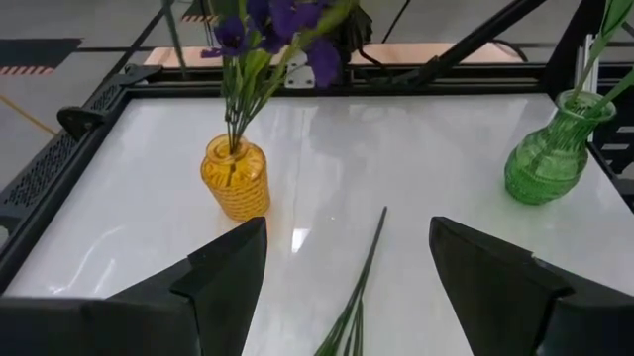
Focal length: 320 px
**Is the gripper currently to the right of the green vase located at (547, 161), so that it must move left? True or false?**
false

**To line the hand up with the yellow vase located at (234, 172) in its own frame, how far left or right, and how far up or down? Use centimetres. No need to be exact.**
10 left, 5 down

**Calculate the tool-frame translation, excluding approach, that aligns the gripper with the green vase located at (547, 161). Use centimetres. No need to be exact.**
24 right, 4 down

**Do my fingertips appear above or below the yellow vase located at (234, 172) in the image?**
below

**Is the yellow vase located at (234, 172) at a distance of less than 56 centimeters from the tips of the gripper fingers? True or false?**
true

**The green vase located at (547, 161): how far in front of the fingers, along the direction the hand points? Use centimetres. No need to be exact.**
24

